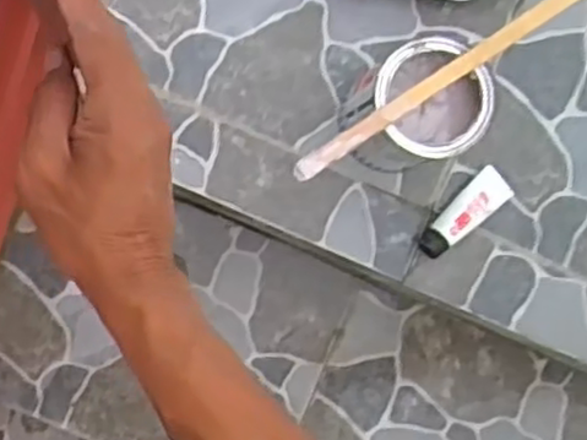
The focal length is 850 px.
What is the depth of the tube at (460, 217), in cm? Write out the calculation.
Opposite edges: (421, 251), (503, 178)
Physical size ~ 10.8 cm
Apparent size = sqrt((503 - 421)**2 + (251 - 178)**2) = 110 px
Distance = focal length * physical size / apparent size = 850 * 10.8 / 110 = 83.5 cm
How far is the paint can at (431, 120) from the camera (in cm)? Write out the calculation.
Opposite edges: (342, 105), (495, 105)
Physical size ~ 14.0 cm
Apparent size = 495 - 342 = 153 px
Distance = focal length * physical size / apparent size = 850 * 14.0 / 153 = 77.8 cm
